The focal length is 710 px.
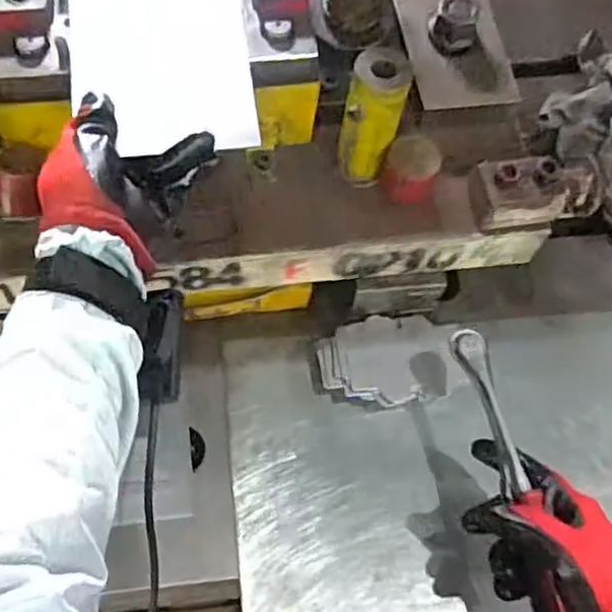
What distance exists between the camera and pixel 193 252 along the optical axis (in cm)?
55.5

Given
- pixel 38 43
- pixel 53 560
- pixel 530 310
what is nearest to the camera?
pixel 53 560

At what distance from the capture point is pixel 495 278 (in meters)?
0.670

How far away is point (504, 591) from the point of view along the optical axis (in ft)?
1.580

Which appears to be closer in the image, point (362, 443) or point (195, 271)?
point (195, 271)

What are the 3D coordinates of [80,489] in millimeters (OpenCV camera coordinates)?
(-101, 83, 307)

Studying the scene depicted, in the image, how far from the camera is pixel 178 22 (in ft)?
1.701

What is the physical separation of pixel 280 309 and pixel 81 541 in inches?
13.88

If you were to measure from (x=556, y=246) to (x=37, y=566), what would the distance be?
0.604 metres

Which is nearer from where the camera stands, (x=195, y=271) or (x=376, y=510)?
(x=195, y=271)

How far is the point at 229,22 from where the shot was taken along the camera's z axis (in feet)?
1.710

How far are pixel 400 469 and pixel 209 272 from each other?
9.22 inches

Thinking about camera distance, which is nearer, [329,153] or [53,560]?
[53,560]

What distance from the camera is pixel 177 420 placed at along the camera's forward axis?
596 millimetres

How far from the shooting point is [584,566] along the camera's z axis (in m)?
0.443

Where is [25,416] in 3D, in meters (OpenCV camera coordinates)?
(-0.131, 0.052, 0.321)

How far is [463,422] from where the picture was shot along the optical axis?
1.969ft

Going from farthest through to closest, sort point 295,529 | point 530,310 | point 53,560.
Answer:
point 530,310, point 295,529, point 53,560

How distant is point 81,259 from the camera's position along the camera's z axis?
1.206 feet

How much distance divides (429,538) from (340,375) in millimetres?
153

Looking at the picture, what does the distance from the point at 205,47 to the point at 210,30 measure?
1.6 centimetres

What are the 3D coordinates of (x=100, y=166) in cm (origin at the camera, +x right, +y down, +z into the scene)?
(-12.0, -7.9, 41.2)

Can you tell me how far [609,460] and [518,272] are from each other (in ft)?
0.605
